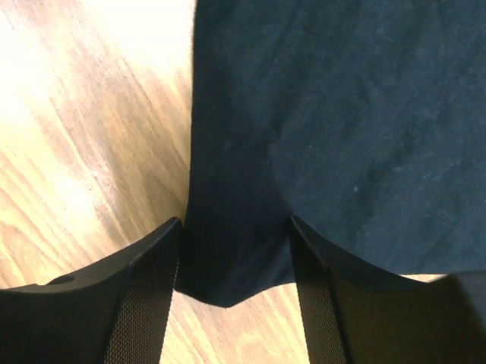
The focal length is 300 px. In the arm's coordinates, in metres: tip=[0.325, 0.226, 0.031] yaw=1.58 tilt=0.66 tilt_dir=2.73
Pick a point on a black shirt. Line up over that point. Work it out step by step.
Black shirt: pixel (342, 114)
Where the gripper would land: (234, 222)
Offset right in the picture ~ 0.060 m
Offset up in the picture ~ 0.050 m
Picture right, in the arm's axes = (cos(yaw), sin(yaw)) = (cos(1.58), sin(1.58)) = (-0.009, 1.000)
Picture up, in the arm's axes = (-sin(yaw), cos(yaw)) = (-1.000, -0.009)
Move = offset right * picture right + offset up * picture up = 0.060 * (-0.009, 1.000) + 0.050 * (-1.000, -0.009) = (-0.051, 0.060) m
New position = tip + move = (0.325, 0.226) + (-0.051, 0.060) = (0.274, 0.286) m
Distance to move = sqrt((-0.051)**2 + 0.060**2) = 0.079 m
Already lined up (within 0.02 m)? 0.079 >= 0.02, so no
